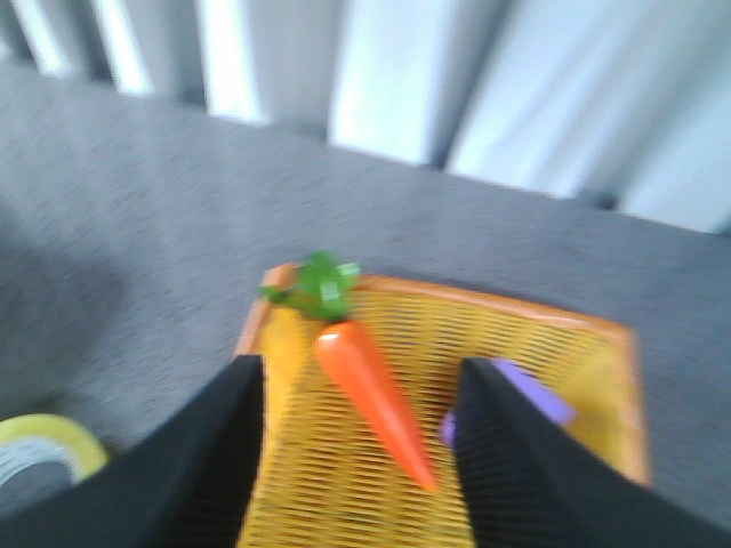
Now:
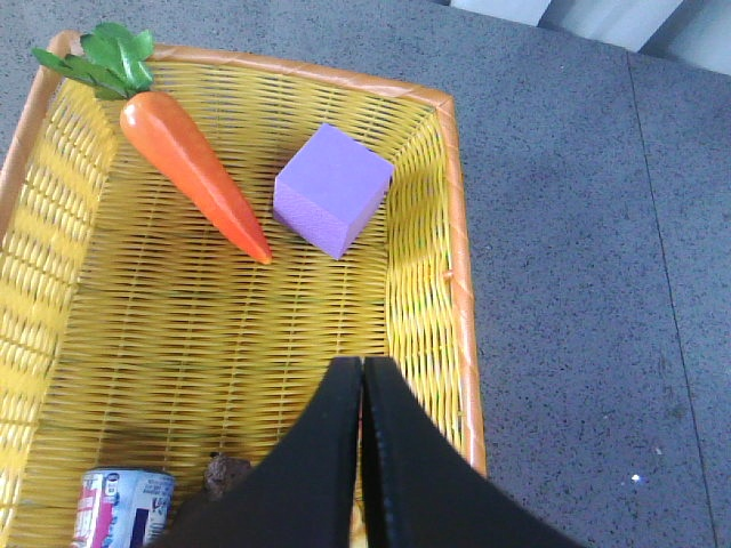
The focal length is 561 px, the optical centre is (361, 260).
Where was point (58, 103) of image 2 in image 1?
[267, 327]
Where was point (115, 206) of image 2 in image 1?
[297, 418]
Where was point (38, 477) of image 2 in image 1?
out of view
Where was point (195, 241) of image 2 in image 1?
[365, 459]
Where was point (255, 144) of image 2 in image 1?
[426, 359]
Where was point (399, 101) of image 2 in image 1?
[576, 332]
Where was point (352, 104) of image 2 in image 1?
[526, 331]
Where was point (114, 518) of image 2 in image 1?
out of view
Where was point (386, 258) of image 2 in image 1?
hidden
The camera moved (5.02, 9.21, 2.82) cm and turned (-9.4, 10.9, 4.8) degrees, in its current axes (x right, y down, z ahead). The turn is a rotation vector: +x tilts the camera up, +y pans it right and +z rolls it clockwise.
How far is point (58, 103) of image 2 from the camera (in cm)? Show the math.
Match in image 1: (267, 327)
Lens distortion: small
Corrected for the turn = (267, 327) rotated by (9.4, -10.9, -4.8) degrees = (156, 248)
Shift in y = 248 - 103 = 145 px
Pixels from centre = 248 - 260 = -12 px
Depth = (focal length * move down - pixels from centre * move ahead) / shift = (561 * 9.21 - (-12) * 2.82) / 145 = (5166.81 - (-33.84)) / 145 = 5200.65 / 145 = 35.9 cm
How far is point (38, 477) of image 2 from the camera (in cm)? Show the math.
Match in image 1: out of view, so can't triangulate
Estimated depth ≈ 32.2 cm
